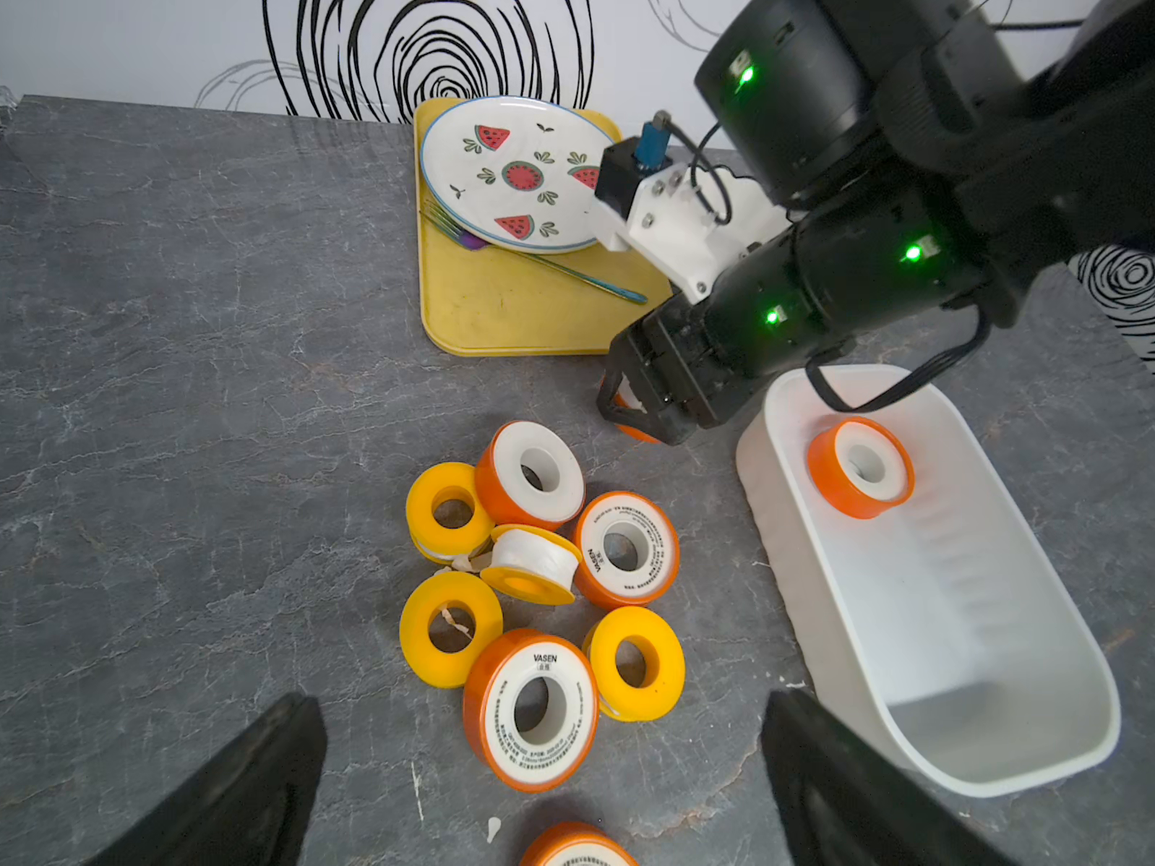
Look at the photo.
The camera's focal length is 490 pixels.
> Is the yellow spool at (629, 705) more than 4 centimeters in width? (Y/N)
Y
> Please give distance of the orange spool at (533, 759) from the yellow spool at (629, 705). (in cm) Digits only.
6.0
> 5 centimeters of clearance, enough for the orange spool at (533, 759)? (Y/N)
N
> Identify whichever of the yellow spool at (629, 705) and the white storage box lies farther from the camera.
white storage box
